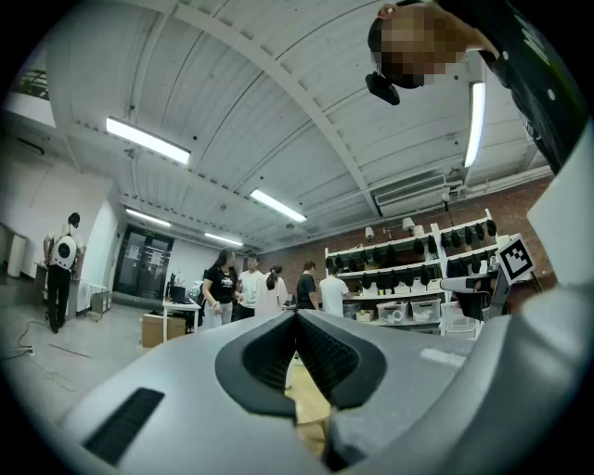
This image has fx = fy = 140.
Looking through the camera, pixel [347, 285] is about 2.8 m away.
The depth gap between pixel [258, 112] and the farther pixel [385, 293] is 0.8 m.
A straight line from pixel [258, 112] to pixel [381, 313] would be 3.2 m long.
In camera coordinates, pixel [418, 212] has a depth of 2.4 m.
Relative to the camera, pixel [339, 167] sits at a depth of 2.1 m.
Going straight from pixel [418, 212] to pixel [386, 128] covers 1.9 m.
